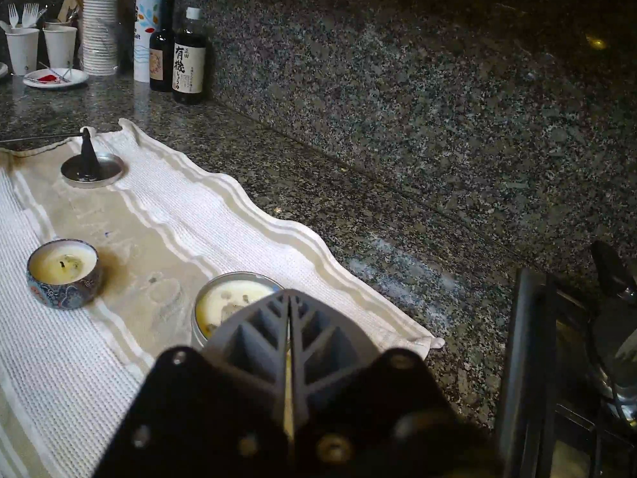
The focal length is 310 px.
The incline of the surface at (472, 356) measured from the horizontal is 0 degrees.
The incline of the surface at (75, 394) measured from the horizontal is 1 degree.
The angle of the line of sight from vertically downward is 53 degrees.
